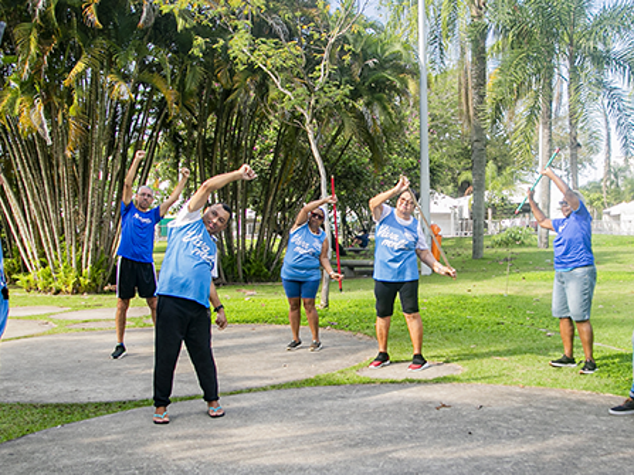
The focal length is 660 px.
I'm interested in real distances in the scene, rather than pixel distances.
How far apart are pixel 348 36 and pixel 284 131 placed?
11.9 feet

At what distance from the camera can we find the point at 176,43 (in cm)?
1570

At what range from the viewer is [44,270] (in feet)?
53.4

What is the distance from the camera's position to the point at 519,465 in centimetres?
385

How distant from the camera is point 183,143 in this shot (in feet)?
62.6

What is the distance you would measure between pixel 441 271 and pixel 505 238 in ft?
89.9

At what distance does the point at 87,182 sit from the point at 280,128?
5224mm

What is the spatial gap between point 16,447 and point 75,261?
1183 cm

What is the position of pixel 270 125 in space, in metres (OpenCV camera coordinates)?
(-1.38, -3.41, 20.47)

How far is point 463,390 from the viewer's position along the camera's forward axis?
224 inches

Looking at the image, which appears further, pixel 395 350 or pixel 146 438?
pixel 395 350

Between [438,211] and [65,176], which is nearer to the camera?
[65,176]

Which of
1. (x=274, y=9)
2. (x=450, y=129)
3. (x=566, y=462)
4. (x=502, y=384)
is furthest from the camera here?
(x=450, y=129)

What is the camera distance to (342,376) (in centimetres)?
658

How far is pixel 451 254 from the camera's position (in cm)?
2737

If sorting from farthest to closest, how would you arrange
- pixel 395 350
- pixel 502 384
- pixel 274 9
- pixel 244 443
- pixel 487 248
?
pixel 487 248 > pixel 274 9 > pixel 395 350 > pixel 502 384 > pixel 244 443

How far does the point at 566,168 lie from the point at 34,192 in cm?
4117

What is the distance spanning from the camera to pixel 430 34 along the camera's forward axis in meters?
20.6

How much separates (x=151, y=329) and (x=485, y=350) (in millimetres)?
5079

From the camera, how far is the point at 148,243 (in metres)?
7.90

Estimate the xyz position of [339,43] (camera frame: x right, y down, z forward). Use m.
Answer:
(0.54, -4.50, 15.39)

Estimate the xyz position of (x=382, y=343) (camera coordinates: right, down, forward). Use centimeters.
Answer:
(69, 112, 692)

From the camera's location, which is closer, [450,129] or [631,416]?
[631,416]
